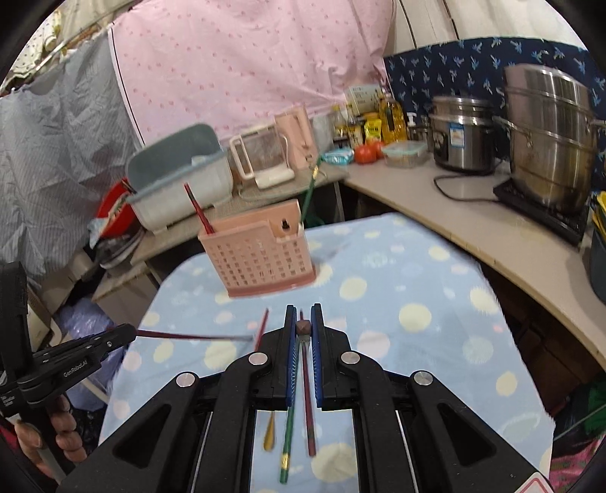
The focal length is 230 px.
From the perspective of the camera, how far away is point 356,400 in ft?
0.202

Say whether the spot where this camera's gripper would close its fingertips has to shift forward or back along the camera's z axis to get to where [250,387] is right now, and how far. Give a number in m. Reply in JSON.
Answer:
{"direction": "back", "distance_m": 0.065}

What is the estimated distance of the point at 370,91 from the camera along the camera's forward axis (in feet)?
3.308

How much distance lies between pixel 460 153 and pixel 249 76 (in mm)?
884

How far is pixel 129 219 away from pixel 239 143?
556 millimetres

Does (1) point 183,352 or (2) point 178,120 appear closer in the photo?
(1) point 183,352

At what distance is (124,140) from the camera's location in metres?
0.708

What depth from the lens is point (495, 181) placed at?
1.771 feet

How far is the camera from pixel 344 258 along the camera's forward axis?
0.481 meters

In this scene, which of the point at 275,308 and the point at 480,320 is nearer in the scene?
the point at 480,320

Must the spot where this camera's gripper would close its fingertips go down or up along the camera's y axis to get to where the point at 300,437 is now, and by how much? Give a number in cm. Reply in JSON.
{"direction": "down", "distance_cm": 17.9}

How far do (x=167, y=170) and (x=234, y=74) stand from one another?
0.504 meters

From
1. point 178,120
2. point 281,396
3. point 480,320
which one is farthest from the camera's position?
point 178,120

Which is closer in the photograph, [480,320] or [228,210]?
[480,320]

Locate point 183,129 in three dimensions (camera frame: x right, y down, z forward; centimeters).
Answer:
(-45.0, -46.9, 69.9)

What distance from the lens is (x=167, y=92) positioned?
2.244ft

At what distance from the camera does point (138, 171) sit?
740 millimetres

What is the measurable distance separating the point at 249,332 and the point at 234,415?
34.8 cm

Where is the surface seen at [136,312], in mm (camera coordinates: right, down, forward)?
(-701, 239, 779)

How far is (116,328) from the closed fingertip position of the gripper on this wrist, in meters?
0.189

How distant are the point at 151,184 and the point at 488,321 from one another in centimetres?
118.1

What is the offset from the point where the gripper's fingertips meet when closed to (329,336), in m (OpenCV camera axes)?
(0.009, -0.003, -0.037)

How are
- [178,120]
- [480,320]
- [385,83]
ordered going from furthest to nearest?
[385,83] → [178,120] → [480,320]

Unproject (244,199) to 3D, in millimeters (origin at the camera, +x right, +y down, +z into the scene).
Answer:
(-207, -190, 770)

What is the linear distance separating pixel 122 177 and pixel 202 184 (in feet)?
1.758

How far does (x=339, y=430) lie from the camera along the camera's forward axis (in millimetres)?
216

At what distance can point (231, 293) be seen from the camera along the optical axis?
1.522 ft
